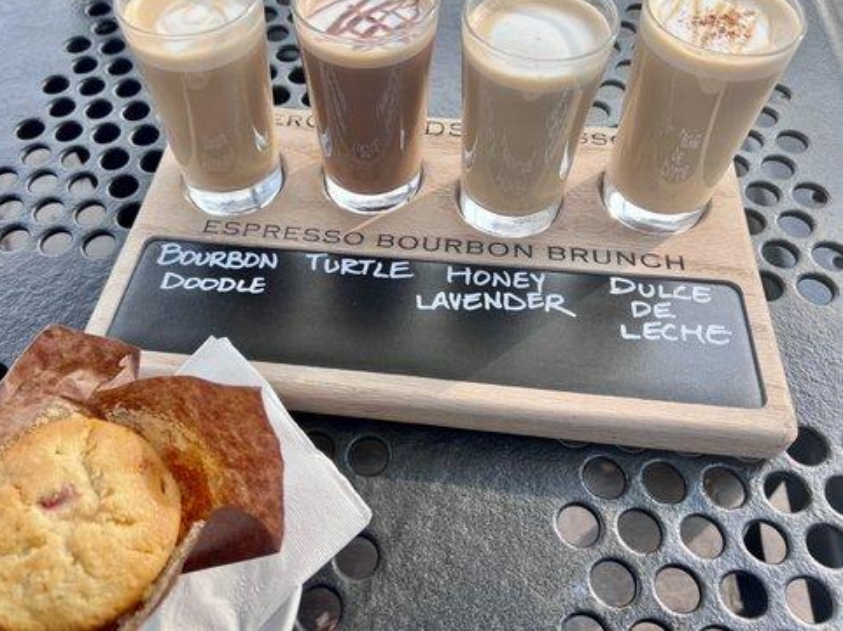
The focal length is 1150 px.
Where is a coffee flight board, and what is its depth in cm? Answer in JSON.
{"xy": [467, 310], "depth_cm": 44.6}
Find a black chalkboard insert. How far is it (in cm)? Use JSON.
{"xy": [445, 318], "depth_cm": 44.4}
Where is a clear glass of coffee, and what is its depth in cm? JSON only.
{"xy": [695, 91], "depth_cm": 42.7}
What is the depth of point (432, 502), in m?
0.405
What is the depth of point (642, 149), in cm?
45.8
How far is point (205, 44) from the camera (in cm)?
43.5
